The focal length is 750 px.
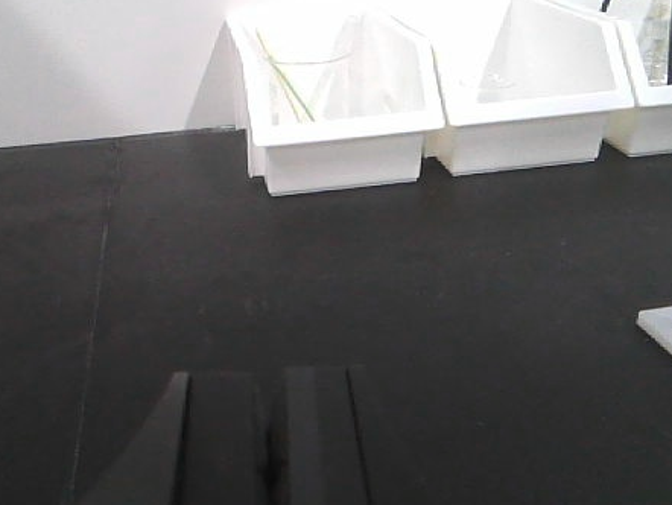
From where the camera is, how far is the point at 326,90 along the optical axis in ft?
2.63

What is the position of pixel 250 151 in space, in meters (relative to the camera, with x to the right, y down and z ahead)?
(-0.078, -0.092, 0.675)

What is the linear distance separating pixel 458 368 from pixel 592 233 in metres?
0.20

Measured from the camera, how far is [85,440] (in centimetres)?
37.4

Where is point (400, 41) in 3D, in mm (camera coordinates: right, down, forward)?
(57, -188, 677)

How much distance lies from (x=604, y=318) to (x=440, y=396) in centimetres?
12.8

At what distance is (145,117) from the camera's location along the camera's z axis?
2.618 ft

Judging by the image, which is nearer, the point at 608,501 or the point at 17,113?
the point at 608,501

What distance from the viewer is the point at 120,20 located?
747 mm

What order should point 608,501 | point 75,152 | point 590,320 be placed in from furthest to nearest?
point 75,152 → point 590,320 → point 608,501

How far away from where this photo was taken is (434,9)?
31.71 inches

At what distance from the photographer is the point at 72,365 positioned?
42.9cm

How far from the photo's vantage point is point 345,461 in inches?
3.61

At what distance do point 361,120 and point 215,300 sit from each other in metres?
0.20

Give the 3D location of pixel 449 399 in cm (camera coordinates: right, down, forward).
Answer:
(5.9, 7.7, 40.2)

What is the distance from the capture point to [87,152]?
0.75 metres

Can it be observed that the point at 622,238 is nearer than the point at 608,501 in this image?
No

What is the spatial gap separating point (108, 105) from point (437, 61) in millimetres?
360

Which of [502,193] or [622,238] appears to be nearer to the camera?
[622,238]

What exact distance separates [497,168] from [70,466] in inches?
17.67

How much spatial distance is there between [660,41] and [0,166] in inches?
25.15

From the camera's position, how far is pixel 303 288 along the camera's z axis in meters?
0.51

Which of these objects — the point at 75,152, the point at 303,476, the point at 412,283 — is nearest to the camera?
the point at 303,476
